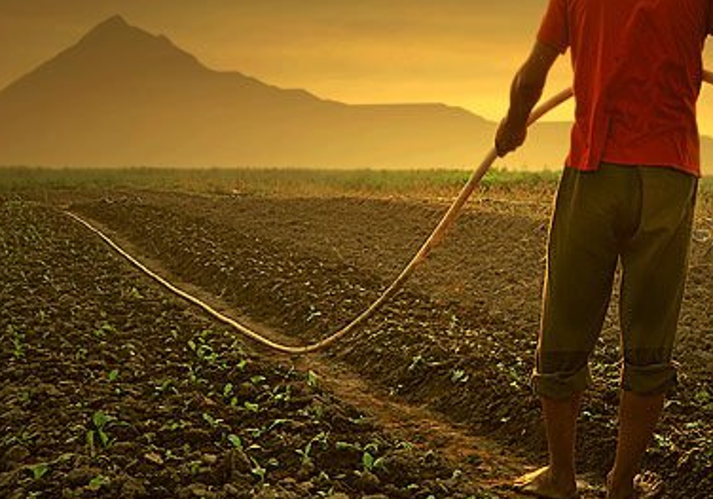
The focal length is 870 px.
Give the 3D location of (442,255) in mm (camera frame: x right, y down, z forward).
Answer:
(1423, 91, 14210)

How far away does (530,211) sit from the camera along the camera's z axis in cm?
1923

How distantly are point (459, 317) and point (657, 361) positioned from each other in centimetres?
515

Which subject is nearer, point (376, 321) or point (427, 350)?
point (427, 350)

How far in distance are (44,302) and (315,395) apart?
16.7ft

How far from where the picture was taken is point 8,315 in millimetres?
9237

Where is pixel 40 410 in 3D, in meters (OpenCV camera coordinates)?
(-1.99, 1.02, 5.90)

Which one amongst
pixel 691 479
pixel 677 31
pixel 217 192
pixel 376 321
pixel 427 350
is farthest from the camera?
pixel 217 192

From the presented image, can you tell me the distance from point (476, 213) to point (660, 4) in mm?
15353

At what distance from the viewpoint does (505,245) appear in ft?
48.0

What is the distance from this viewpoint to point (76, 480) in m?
4.43

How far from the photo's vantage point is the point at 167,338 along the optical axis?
8020mm

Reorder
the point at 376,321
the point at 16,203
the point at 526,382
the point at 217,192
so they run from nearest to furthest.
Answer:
1. the point at 526,382
2. the point at 376,321
3. the point at 16,203
4. the point at 217,192

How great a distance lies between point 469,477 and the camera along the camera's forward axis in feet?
15.4

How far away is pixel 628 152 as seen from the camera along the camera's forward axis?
11.4 feet

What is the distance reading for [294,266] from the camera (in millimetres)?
12450

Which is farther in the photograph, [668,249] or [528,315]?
[528,315]

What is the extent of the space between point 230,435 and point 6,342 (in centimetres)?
382

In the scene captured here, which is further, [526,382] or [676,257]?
[526,382]

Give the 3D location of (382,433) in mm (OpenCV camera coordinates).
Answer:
(162, 1093, 5253)

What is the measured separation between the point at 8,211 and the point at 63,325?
65.7 ft

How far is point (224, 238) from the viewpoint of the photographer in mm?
16744

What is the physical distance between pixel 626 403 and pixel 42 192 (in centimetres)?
4246
